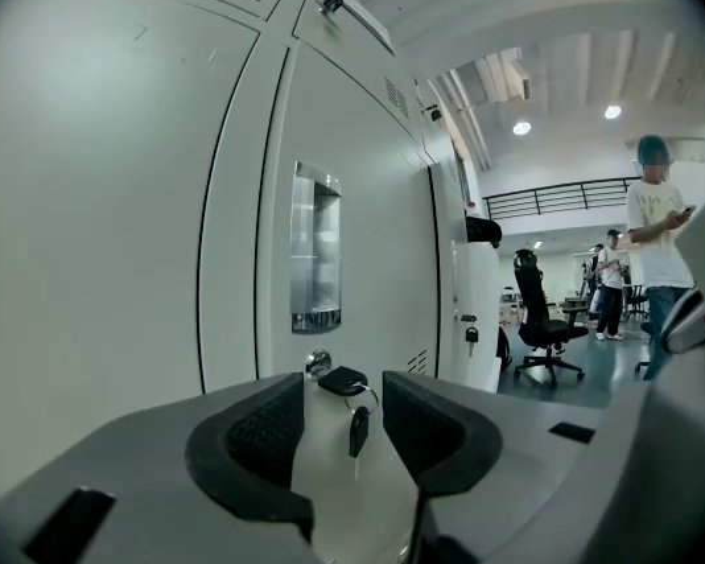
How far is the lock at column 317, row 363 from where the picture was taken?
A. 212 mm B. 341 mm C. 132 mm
C

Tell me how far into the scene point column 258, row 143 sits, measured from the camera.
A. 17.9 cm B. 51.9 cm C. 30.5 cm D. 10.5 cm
D

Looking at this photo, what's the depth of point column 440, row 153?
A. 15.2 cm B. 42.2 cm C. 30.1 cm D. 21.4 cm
B

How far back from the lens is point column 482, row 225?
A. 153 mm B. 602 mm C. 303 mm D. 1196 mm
B

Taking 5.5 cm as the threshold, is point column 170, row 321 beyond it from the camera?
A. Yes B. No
A

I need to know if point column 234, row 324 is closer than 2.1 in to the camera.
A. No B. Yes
A

